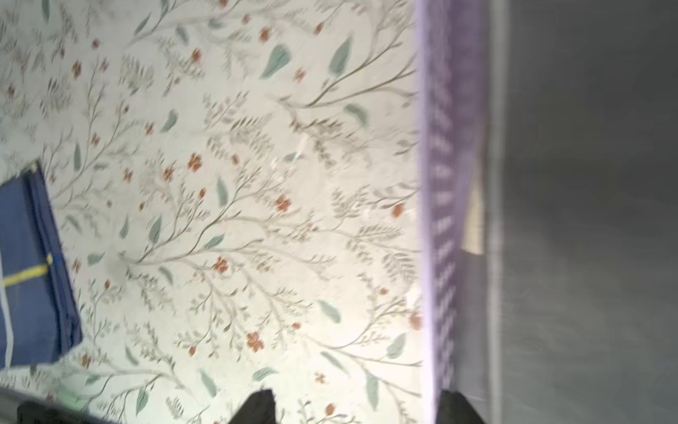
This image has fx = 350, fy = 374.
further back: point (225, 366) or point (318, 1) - Point (225, 366).
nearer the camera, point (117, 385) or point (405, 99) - Point (405, 99).
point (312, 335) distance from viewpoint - 0.303 m.
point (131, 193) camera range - 0.388 m.
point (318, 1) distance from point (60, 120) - 0.350 m.
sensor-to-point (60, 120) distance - 0.435 m.
